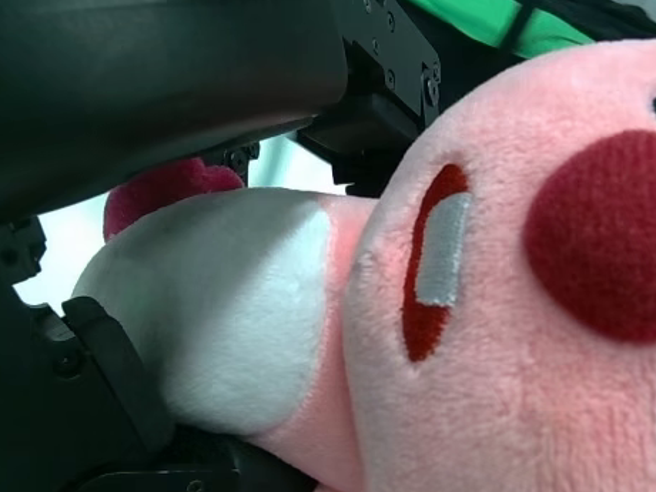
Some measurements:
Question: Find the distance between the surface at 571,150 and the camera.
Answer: about 7.5 centimetres

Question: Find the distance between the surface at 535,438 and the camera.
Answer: about 6.8 centimetres

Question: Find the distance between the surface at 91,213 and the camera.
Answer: about 32.0 centimetres

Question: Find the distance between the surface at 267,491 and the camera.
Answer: about 9.9 centimetres

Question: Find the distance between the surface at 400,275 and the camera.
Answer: about 8.6 centimetres

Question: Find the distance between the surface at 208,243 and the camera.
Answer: about 10.3 centimetres

